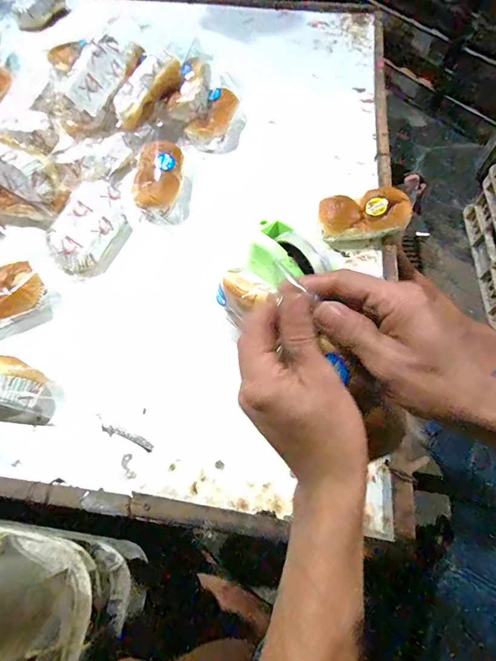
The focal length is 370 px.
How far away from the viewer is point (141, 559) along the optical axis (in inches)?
18.05

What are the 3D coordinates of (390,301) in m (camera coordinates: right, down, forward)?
(0.087, -0.018, 0.224)

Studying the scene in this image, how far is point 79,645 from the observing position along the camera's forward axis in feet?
0.836

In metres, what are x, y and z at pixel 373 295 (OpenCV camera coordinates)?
(0.078, -0.022, 0.227)

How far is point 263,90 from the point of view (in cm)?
79.2

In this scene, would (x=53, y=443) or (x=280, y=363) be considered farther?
(x=53, y=443)

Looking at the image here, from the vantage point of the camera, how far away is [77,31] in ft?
3.329

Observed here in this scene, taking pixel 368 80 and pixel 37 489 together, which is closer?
pixel 37 489

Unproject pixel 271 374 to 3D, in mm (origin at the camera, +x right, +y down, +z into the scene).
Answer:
(14, 26, 217)

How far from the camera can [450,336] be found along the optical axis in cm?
21.2

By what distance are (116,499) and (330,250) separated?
45.3cm

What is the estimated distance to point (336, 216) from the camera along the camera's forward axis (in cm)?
56.1

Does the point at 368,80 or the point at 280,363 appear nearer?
the point at 280,363

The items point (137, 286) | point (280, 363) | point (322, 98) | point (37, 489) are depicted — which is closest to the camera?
point (280, 363)

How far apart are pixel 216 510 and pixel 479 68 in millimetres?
1341

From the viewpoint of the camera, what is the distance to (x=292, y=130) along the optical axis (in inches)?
29.50

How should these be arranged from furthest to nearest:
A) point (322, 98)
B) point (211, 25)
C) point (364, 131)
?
point (211, 25), point (322, 98), point (364, 131)

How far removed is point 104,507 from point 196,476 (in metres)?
0.098

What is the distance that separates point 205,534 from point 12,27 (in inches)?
49.83

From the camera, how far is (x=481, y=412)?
212mm

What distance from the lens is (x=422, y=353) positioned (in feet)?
0.700

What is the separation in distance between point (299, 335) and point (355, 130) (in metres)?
0.677

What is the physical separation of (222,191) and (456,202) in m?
0.792
